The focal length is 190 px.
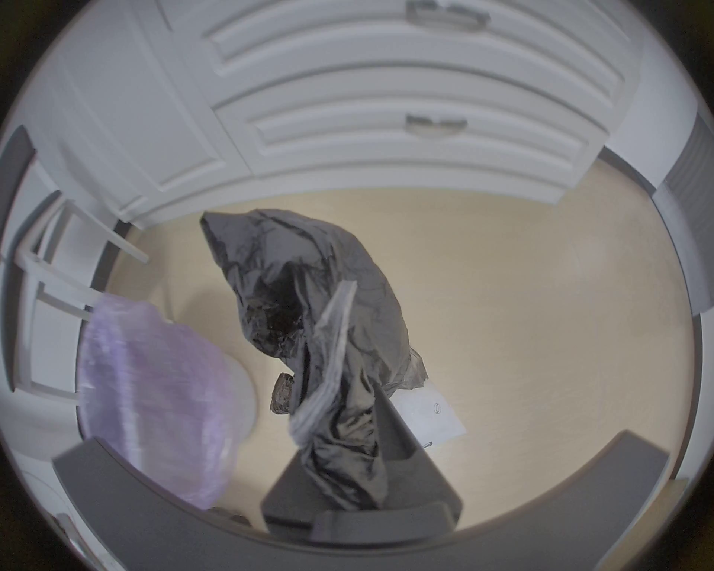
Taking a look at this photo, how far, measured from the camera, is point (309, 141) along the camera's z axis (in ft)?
1.046

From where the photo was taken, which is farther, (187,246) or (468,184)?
(187,246)

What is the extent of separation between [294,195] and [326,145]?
0.539 ft

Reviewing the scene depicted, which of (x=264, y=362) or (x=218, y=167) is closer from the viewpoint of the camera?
(x=264, y=362)

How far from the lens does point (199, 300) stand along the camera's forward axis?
37.6 centimetres

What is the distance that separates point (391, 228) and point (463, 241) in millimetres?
148

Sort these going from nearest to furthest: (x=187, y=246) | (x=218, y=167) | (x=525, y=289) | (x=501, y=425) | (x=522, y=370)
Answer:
(x=501, y=425) → (x=522, y=370) → (x=525, y=289) → (x=218, y=167) → (x=187, y=246)

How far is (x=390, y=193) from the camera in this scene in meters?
0.412

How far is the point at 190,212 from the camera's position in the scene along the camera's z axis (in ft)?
1.664

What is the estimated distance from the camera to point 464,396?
253mm

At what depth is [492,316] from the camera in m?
0.290

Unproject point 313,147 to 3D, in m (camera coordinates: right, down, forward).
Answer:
(-0.087, -0.278, 0.332)

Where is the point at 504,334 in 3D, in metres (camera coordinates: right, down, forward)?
(0.254, 0.083, 0.276)

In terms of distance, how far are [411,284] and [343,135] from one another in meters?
0.305

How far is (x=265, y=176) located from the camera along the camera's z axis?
404 millimetres

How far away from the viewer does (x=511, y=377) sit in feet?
0.818

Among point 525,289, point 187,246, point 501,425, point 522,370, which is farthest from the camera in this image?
point 187,246

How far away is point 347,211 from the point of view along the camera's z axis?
40.6 cm

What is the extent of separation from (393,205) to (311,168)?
0.203 m

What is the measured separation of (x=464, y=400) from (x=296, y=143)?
0.550m

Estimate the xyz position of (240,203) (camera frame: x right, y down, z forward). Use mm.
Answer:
(-337, -239, 478)

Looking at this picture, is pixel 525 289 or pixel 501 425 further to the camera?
pixel 525 289

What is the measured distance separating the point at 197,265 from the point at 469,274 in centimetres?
63.5
